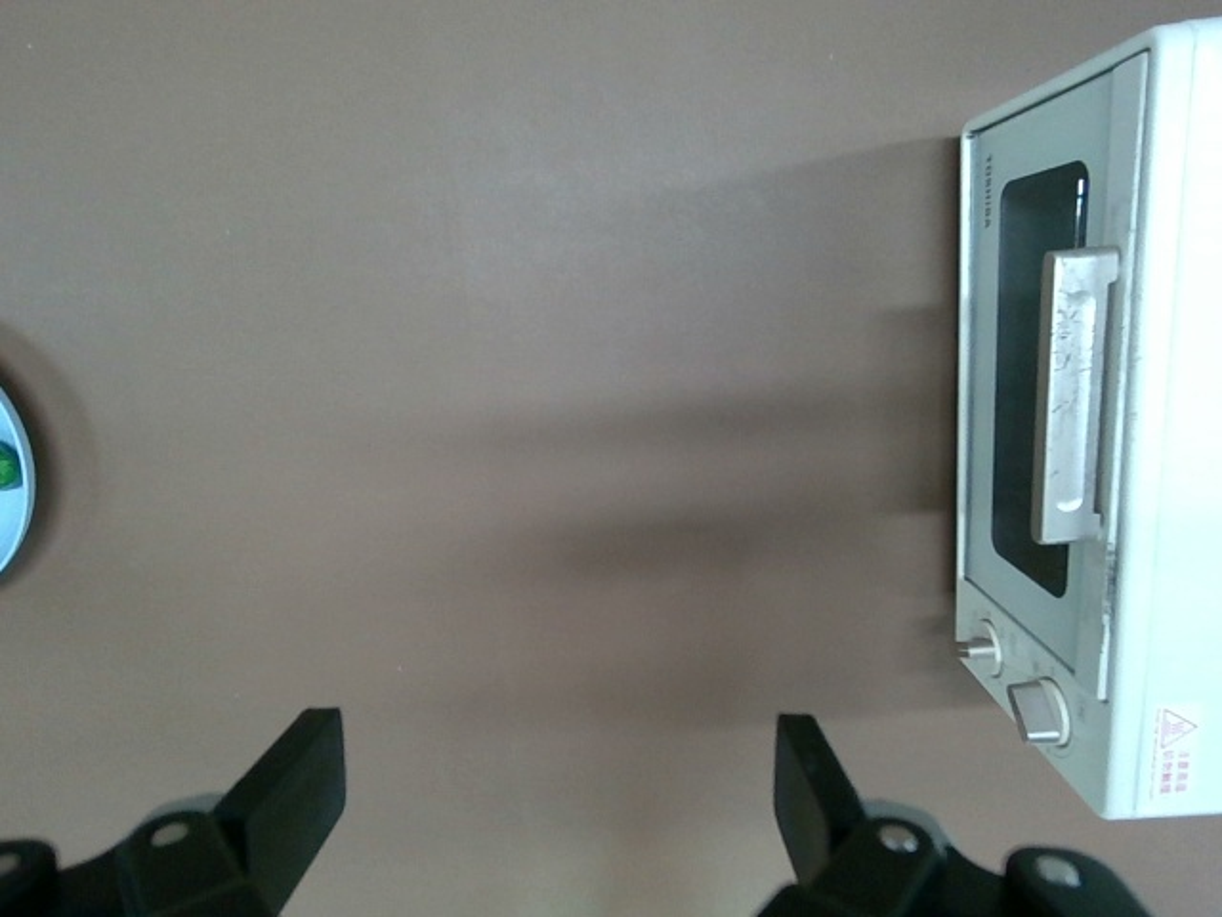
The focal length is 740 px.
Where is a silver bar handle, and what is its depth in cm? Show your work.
Location: (1079, 276)
Endpoints: (1063, 541), (1082, 249)
Size in pixels = √((1082 − 1063)² + (541 − 249)²) = 293 px
Physical size ≈ 13.1 cm
Depth = focal length × physical size / size in pixels = 740 × 13.1 / 293 = 33.1 cm
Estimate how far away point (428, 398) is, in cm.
51.3
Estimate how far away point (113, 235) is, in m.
0.487
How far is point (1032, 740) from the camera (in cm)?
39.5
